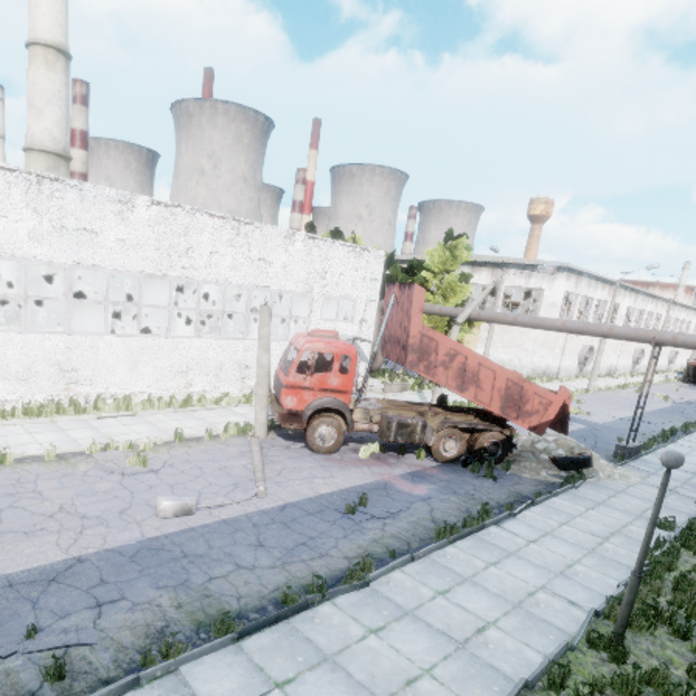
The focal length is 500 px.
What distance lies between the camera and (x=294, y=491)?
12840mm

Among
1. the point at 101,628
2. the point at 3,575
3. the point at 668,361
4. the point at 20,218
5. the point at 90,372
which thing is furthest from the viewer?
the point at 668,361

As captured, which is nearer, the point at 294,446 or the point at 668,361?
the point at 294,446

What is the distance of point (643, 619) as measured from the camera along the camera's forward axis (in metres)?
8.94

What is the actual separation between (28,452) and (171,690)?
929 cm

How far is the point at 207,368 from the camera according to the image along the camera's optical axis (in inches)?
855

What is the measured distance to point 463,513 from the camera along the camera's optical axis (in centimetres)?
1324

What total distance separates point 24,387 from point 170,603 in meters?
12.5

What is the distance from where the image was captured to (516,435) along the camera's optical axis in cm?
2218

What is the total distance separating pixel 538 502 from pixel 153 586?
11.3 m

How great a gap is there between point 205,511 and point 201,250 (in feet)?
42.3

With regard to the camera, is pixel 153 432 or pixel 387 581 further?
pixel 153 432

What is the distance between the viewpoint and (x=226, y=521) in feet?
34.5

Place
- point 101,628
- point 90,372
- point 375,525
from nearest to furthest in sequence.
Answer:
point 101,628 < point 375,525 < point 90,372

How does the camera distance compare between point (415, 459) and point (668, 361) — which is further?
point (668, 361)

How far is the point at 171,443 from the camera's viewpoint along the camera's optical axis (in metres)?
15.1

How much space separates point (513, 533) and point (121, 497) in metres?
9.56

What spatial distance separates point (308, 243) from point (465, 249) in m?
12.6

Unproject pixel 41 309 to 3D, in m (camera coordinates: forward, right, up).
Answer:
(32.16, -20.96, 2.57)

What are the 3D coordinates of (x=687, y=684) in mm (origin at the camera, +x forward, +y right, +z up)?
(7130, 4758, -4781)

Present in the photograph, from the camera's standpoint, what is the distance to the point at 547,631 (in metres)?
8.55

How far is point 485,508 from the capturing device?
1298cm

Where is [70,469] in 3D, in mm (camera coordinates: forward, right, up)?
(11868, -7202, -3162)
